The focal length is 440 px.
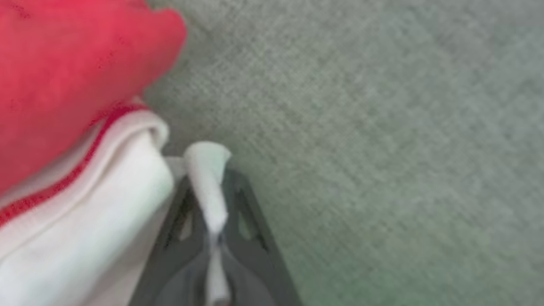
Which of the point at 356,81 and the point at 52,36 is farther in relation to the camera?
the point at 356,81

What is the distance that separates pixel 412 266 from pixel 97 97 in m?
0.075

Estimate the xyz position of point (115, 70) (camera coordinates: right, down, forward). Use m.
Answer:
(-0.026, -0.014, 0.071)

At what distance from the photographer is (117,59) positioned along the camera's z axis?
71 millimetres

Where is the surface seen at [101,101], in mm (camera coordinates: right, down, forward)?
(-29, -9, 71)

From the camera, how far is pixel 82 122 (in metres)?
0.071

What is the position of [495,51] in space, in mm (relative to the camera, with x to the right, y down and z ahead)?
(44, -20, 94)

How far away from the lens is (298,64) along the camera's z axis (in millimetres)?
92

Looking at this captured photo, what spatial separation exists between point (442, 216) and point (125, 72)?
0.235 feet

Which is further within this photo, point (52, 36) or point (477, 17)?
point (477, 17)

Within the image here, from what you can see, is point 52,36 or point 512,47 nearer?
point 52,36

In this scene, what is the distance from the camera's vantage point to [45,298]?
0.237 feet

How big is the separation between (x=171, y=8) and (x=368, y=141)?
50mm

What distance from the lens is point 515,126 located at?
96mm

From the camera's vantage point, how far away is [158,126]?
0.255 ft

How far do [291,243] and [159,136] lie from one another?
39 millimetres

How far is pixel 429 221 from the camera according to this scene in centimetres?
9.8

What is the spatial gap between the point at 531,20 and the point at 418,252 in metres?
0.052

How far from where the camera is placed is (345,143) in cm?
9.4

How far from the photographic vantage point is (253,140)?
3.67 inches

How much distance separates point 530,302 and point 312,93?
6.7 centimetres
